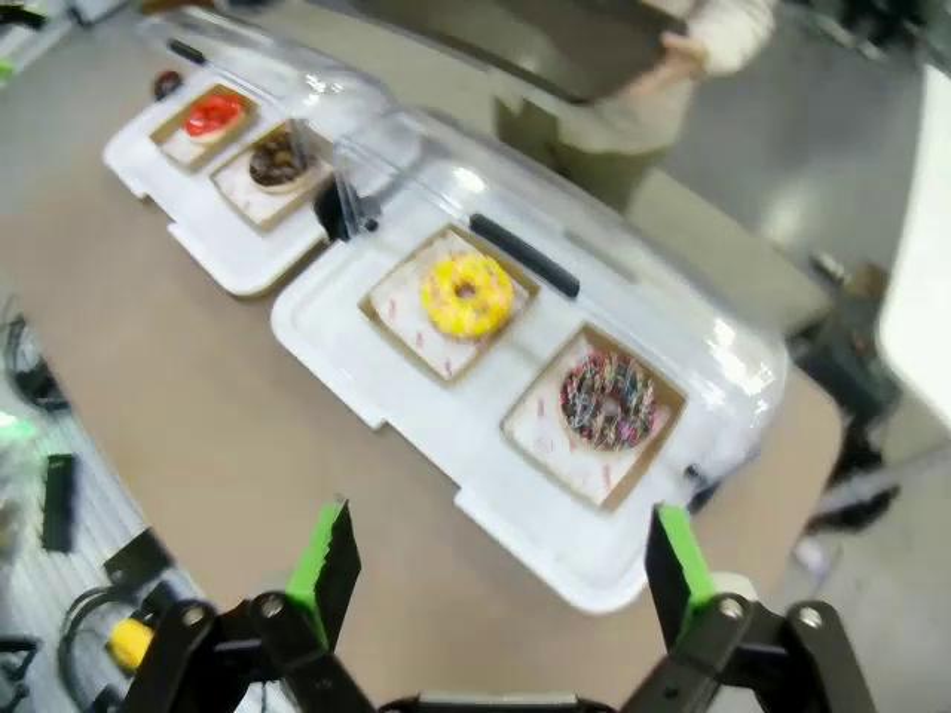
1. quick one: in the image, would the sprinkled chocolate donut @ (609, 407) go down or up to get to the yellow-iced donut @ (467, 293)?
Up.
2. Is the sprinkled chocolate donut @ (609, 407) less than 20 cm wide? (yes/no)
Yes.
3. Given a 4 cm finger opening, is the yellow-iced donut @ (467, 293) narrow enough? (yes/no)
No.
